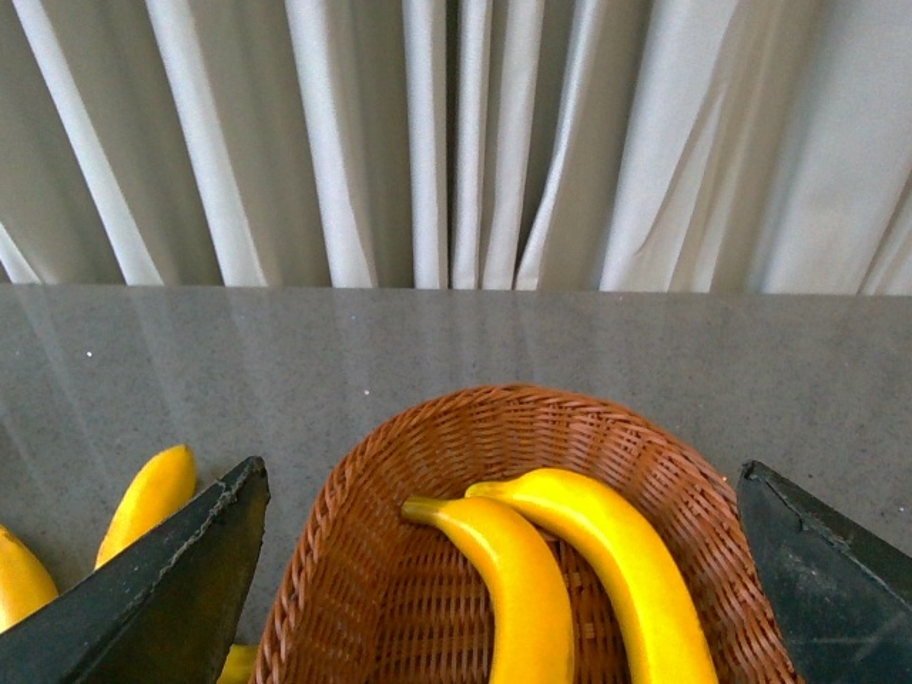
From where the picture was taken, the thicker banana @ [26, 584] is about 30.6cm away.
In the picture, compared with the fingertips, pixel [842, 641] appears lower.
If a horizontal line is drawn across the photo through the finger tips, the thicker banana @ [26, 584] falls below it.
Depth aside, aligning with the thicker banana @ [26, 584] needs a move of 24.2cm to the left and 19.5cm down.
